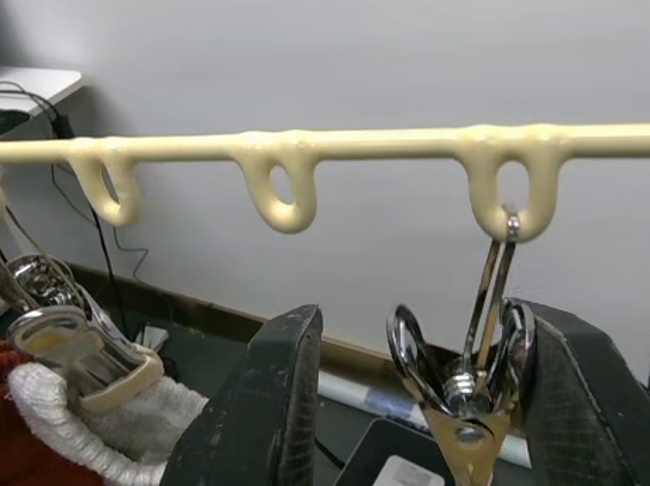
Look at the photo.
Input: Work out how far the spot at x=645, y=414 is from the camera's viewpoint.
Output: Looks like 6.4 cm.
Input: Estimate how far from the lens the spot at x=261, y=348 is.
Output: About 8.2 cm.
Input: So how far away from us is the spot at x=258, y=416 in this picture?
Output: That's 6.9 cm.
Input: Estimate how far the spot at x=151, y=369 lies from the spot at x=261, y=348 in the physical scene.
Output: Roughly 6.6 cm.
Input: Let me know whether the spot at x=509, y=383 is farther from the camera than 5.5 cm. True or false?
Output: True.
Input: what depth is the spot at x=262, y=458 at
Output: Depth: 6.4 cm.
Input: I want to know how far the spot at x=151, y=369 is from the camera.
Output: 13.7 cm, roughly.
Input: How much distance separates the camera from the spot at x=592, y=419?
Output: That's 6.5 cm.
